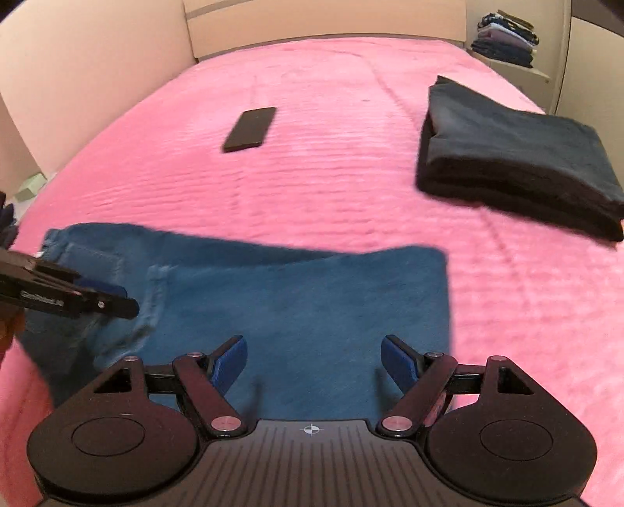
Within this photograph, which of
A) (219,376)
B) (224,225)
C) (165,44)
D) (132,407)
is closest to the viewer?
(132,407)

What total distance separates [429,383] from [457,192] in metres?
0.317

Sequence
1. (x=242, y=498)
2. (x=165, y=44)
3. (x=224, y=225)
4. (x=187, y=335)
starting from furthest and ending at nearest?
(x=165, y=44) > (x=224, y=225) > (x=187, y=335) > (x=242, y=498)

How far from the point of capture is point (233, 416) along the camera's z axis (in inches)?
2.42

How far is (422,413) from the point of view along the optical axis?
0.199 ft

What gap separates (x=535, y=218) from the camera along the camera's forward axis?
28.1cm

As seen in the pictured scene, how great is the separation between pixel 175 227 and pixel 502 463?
408mm

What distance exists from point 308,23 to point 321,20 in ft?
0.240

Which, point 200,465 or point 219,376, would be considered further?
point 219,376

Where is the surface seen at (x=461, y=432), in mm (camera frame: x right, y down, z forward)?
(34, 36, 50)

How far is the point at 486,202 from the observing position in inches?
12.11

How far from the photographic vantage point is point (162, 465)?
0.040 meters

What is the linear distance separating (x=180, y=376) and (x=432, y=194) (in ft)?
1.131

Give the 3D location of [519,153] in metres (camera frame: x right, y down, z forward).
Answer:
(0.274, -0.149, 0.276)

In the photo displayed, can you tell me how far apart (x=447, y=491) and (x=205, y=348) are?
21.5cm

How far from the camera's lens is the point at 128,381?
0.074 meters

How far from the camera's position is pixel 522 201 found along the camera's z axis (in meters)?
0.283

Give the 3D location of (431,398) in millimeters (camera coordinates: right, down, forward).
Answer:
(33, 34, 67)

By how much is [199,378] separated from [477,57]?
64.21 inches

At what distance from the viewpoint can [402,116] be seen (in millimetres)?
473

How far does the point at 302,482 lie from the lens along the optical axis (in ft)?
0.133

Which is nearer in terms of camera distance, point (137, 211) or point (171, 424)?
point (171, 424)

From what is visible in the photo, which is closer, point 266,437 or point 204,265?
point 266,437
